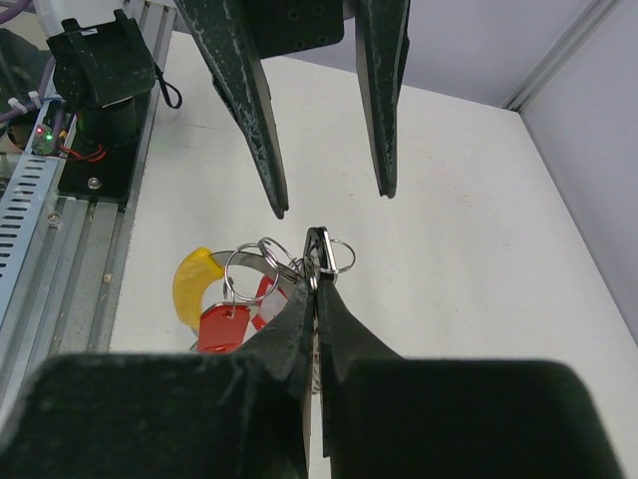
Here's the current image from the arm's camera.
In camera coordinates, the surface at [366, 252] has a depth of 19.8 inches.
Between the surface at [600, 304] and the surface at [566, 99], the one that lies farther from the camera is the surface at [566, 99].
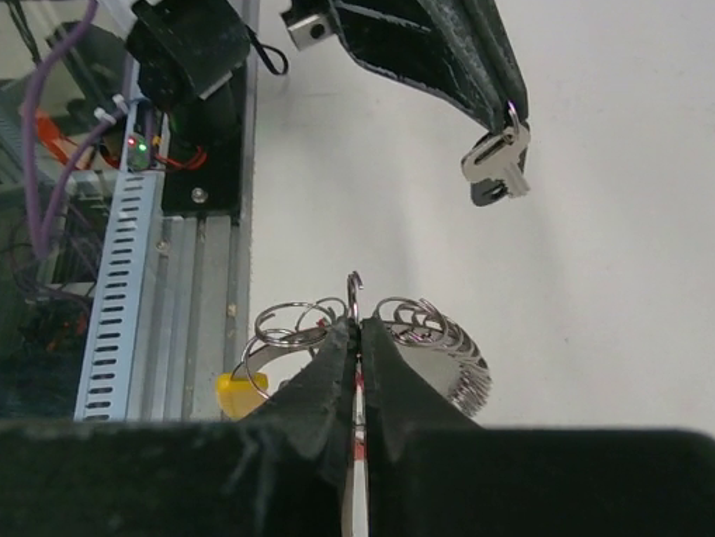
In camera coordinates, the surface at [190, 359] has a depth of 16.9 inches.
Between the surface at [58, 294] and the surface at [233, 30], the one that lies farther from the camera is the surface at [58, 294].
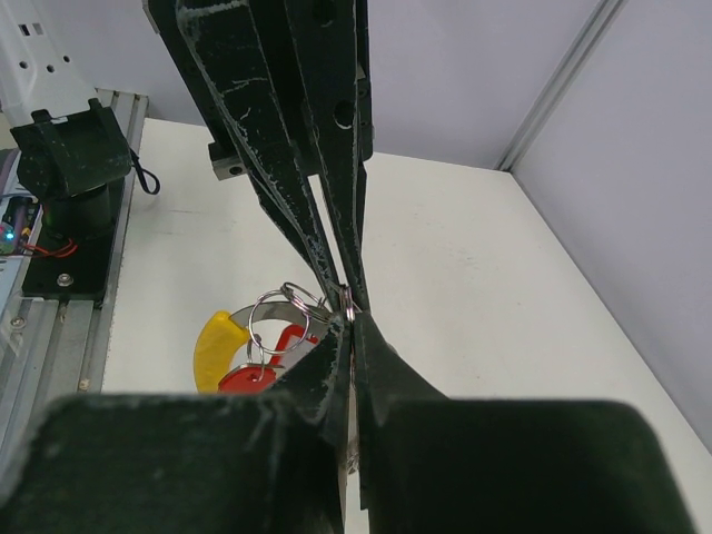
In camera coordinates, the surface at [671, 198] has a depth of 25.0 inches.
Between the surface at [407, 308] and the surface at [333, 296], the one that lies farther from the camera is the surface at [407, 308].
